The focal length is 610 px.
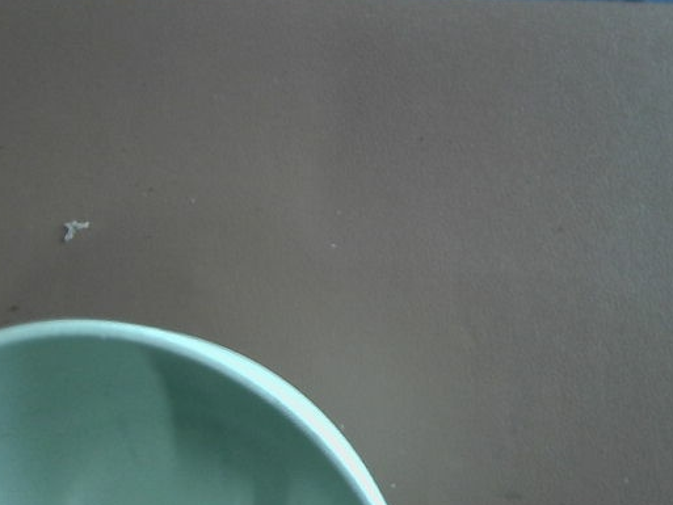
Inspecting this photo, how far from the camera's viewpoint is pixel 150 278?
17.6cm

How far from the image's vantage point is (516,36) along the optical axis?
6.32 inches

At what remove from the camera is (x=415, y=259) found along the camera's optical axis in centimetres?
16.5

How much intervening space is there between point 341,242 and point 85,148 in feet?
0.262

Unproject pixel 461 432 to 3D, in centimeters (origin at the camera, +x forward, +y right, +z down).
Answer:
(16.4, 3.4, 4.8)

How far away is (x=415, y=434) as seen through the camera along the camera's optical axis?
0.166m

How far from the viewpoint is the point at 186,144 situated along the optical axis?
173mm

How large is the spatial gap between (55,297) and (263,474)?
80 millimetres

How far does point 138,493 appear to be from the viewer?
6.55 inches

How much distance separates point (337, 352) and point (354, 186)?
46mm

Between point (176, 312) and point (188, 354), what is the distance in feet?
0.131

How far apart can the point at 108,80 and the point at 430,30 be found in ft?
0.307

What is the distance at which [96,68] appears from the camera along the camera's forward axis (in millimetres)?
177

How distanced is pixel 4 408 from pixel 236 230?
7.1 centimetres

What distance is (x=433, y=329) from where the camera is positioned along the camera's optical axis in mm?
165

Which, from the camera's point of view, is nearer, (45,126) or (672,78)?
(672,78)

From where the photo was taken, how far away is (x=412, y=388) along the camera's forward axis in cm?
16.6

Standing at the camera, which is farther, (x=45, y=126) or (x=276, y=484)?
(x=45, y=126)

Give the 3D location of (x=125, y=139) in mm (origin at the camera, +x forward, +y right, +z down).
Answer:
(176, -61, -33)

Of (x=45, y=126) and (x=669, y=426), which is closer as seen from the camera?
(x=669, y=426)

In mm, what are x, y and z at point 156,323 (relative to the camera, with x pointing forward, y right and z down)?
(176, -52, 20)
